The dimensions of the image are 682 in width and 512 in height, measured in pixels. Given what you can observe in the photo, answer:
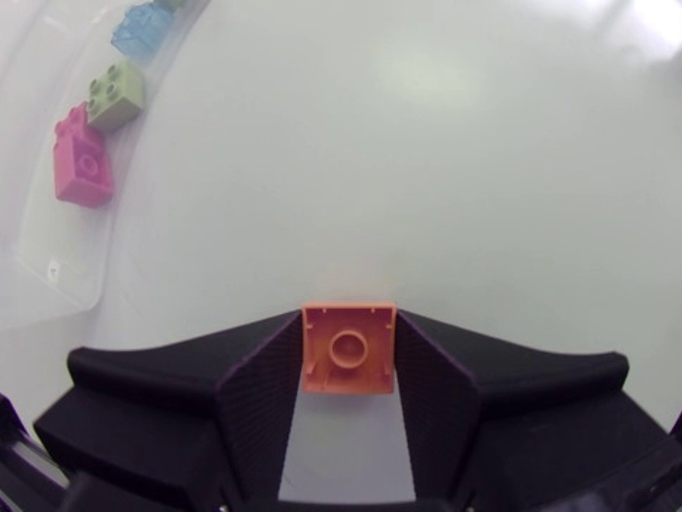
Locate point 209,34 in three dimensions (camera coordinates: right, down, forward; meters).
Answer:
(-0.079, -0.128, 0.146)

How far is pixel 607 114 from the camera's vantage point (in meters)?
0.115

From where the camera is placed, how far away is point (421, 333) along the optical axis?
0.077 m

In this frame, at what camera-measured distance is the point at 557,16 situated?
4.74 inches

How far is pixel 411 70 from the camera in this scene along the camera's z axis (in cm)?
13.0

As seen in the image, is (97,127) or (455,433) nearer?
(455,433)

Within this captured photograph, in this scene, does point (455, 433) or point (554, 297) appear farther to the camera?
point (554, 297)

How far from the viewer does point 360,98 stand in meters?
0.132

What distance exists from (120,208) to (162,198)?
3.2 centimetres

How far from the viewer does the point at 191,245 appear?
13.8 centimetres

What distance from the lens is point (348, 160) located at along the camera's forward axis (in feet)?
0.431

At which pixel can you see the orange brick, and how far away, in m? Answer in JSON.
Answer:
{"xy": [348, 342], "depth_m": 0.107}

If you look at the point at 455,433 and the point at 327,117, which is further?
the point at 327,117

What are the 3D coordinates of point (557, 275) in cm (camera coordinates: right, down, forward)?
(9.4, 1.0, 11.7)

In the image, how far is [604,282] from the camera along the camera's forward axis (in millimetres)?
114

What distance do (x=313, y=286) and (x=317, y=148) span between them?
59 mm

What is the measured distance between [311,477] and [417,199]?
13.6 centimetres

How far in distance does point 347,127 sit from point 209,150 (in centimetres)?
6.7
